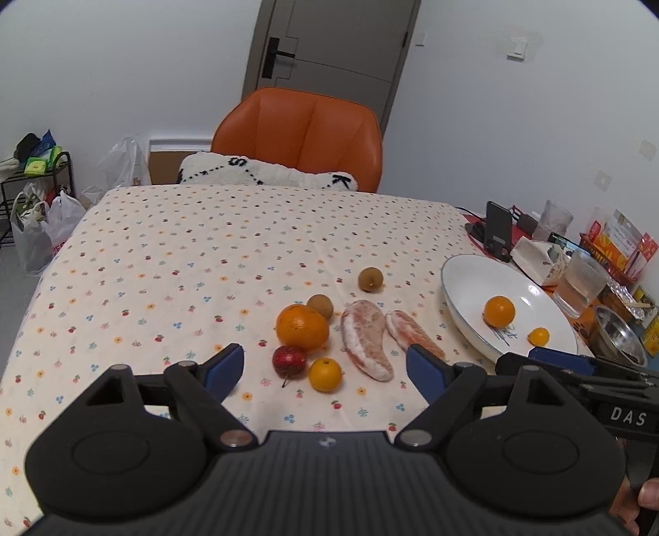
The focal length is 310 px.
- If someone pokes the right side of the small orange seen at [499, 309] from the camera's perspective, does it slide farther or closer with respect to the smaller orange fruit seen at [325, 374]?
- closer
- If the robot turns its camera a little to the left, does the small orange seen at [499, 309] move toward the middle of the view?
- no
